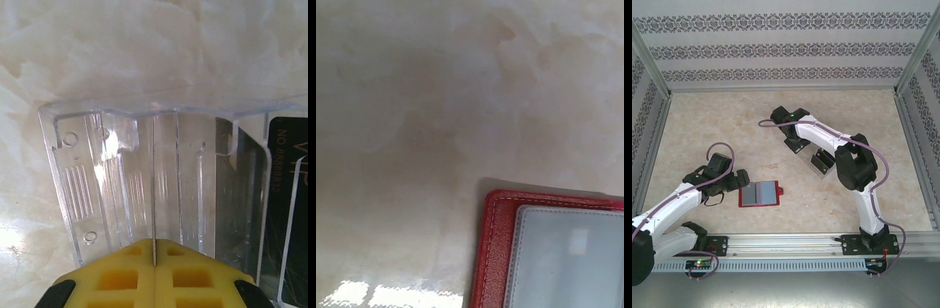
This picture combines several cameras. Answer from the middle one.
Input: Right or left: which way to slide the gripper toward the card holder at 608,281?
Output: Right
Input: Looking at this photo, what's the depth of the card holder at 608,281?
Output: 6.5 inches
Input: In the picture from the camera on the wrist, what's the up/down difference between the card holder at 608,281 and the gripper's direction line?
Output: 2.2 inches down
